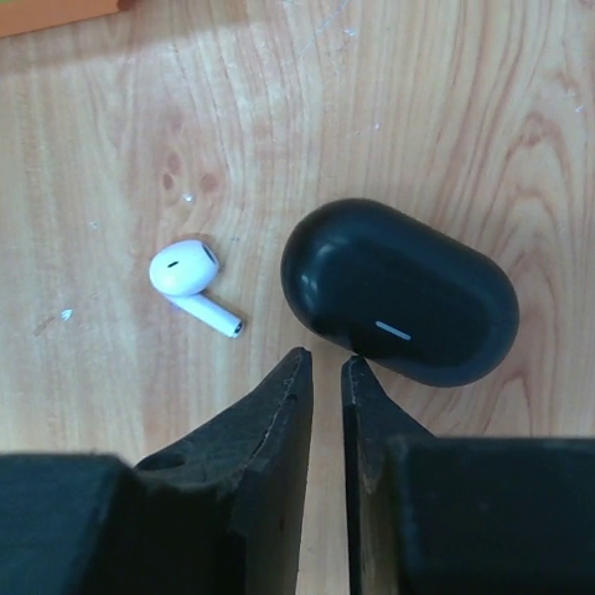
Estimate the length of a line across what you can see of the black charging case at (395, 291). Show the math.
True span ~ 6.3 cm
Edge pixels: (289, 238), (508, 348)
Span in the image = sqrt((508 - 289)**2 + (348 - 238)**2) = 245 px
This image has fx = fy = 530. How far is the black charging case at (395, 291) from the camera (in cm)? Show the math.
Depth = focal length * true span / span in the image = 530 * 6.3 / 245 = 13.6 cm
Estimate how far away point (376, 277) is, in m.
0.13
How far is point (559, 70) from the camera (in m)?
0.15
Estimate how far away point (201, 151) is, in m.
0.15
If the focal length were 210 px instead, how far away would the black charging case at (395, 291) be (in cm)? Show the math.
Depth = focal length * true span / span in the image = 210 * 6.3 / 245 = 5.4 cm
